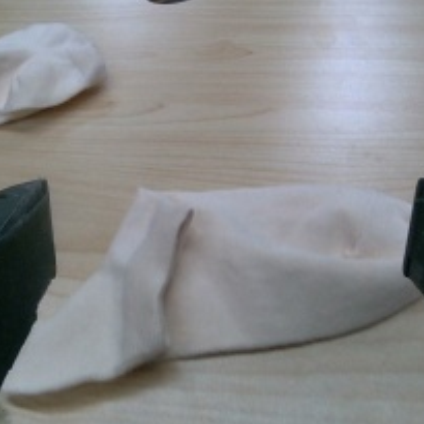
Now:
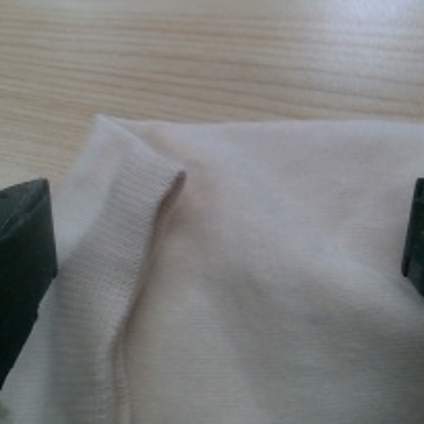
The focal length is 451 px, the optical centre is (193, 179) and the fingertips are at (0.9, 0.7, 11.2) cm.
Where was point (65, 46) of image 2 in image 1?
[111, 152]
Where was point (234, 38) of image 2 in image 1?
[218, 144]
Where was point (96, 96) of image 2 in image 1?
[134, 180]
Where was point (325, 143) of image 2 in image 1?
[274, 198]
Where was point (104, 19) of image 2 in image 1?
[135, 136]
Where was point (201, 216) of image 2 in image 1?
[202, 238]
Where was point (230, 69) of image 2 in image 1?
[217, 161]
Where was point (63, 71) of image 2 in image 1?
[111, 167]
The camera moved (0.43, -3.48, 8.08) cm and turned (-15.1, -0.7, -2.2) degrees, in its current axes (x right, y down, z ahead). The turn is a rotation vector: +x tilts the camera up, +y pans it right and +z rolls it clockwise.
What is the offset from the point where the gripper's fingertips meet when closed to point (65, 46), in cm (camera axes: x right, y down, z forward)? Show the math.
In image 1: (111, 152)
Lens distortion: small
Without the rotation = (111, 152) rotated by (15.1, 0.7, 2.2) degrees = (116, 25)
Disparity in x = 116 − 65 = 51 px
Pixels from centre = 116 − 193 = -77 px
Depth = (focal length × move right − pixels from centre × move ahead) ÷ disparity = (451 × 0.43 − (-77) × 8.08) ÷ 51 = (193.93 − (-622.16)) ÷ 51 = 816.09 ÷ 51 = 16.0 cm
Right of the camera = (x − centre x) × depth ÷ focal length = (65 − 193) × 16.0 ÷ 451 = -4.5 cm
Down from the camera = (y − centre y) × depth ÷ focal length = (46 − 179) × 16.0 ÷ 451 = -4.7 cm
Offset = (right, down, depth) − fingertips = (-4.5, -4.7, 16.0) − (0.9, 0.7, 11.2) = (-5.4, -5.4, 4.8) cm
Between the fingers? no
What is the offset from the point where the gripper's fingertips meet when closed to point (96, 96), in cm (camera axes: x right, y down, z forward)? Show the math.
In image 1: (134, 180)
Lens distortion: small
Without the rotation = (134, 180) rotated by (15.1, 0.7, 2.2) degrees = (140, 56)
Disparity in x = 140 − 96 = 44 px
Pixels from centre = 140 − 193 = -53 px
Depth = (focal length × move right − pixels from centre × move ahead) ÷ disparity = (451 × 0.43 − (-53) × 8.08) ÷ 44 = (193.93 − (-428.24)) ÷ 44 = 622.17 ÷ 44 = 14.1 cm
Right of the camera = (x − centre x) × depth ÷ focal length = (96 − 193) × 14.1 ÷ 451 = -3.0 cm
Down from the camera = (y − centre y) × depth ÷ focal length = (96 − 179) × 14.1 ÷ 451 = -2.6 cm
Offset = (right, down, depth) − fingertips = (-3.0, -2.6, 14.1) − (0.9, 0.7, 11.2) = (-3.9, -3.3, 2.9) cm
Between the fingers? no
